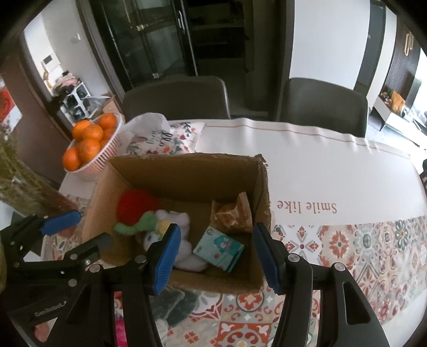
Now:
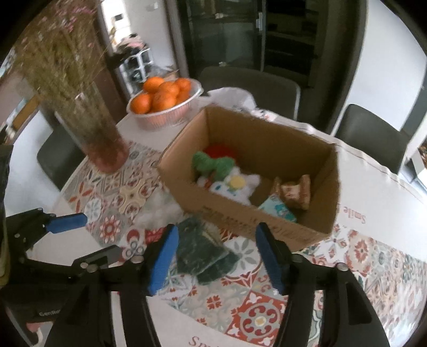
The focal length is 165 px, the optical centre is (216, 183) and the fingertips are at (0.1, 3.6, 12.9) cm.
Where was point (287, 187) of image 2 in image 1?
[224, 214]
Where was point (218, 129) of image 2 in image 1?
[131, 175]
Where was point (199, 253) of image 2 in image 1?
[157, 303]
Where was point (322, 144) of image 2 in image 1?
[245, 160]
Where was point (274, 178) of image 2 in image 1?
[211, 202]
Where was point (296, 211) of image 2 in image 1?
[242, 235]
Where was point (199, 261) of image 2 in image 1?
[160, 309]
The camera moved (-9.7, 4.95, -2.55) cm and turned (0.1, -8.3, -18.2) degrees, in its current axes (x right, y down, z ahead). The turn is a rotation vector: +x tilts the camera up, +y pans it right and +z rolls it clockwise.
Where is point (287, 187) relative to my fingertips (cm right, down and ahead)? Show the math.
Same point in image 1: (224, 214)
Lens distortion: too large to triangulate
Estimated depth: about 28.2 cm
Right of the camera: about 13.1 cm
Down from the camera: about 0.7 cm
From the fingertips = (right, down, depth) - fingertips = (13.1, 0.7, 28.2) - (0.1, 3.6, 12.9) = (13.0, -2.9, 15.3) cm
Between the fingers? no
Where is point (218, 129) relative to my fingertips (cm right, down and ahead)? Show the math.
Same point in image 1: (131, 175)
Lens distortion: too large to triangulate
Estimated depth: about 29.4 cm
Right of the camera: about 0.4 cm
Down from the camera: about -10.1 cm
From the fingertips = (right, down, depth) - fingertips = (0.4, -10.1, 29.4) - (0.1, 3.6, 12.9) = (0.3, -13.7, 16.5) cm
Between the fingers? no
